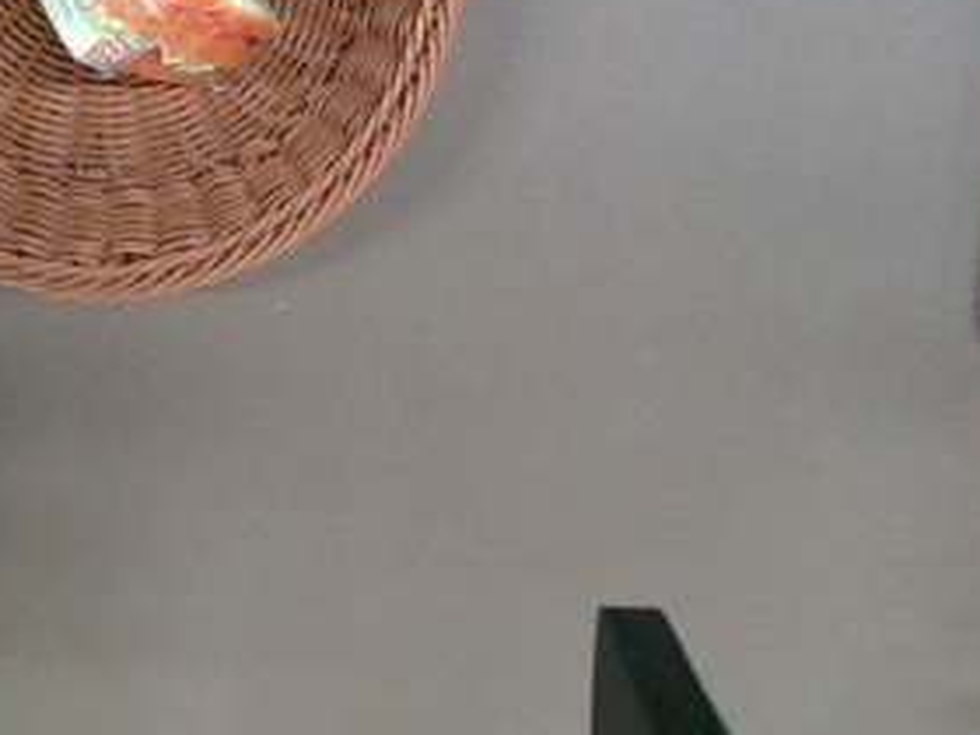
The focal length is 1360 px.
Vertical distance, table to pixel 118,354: 0.0 inches
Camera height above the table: 23.0 inches
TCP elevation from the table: 17.1 inches
